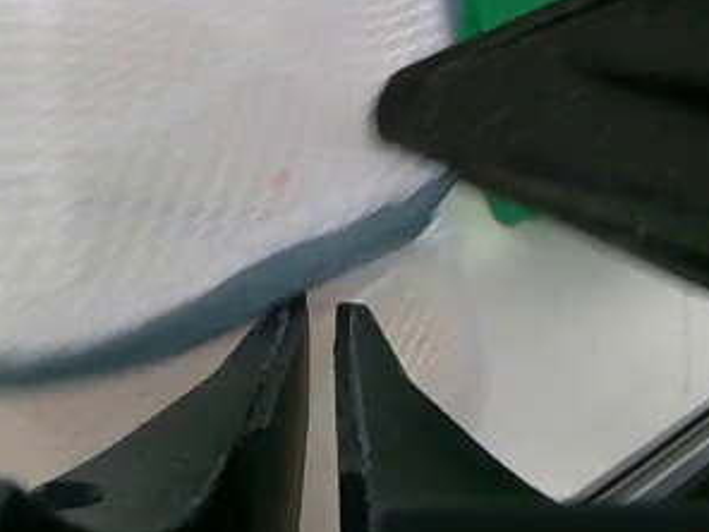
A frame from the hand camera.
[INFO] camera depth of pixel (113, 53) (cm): 15.2
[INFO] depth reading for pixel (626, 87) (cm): 15.2
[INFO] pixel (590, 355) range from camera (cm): 42.9
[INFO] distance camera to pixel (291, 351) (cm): 12.0
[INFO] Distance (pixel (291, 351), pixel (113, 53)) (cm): 6.4
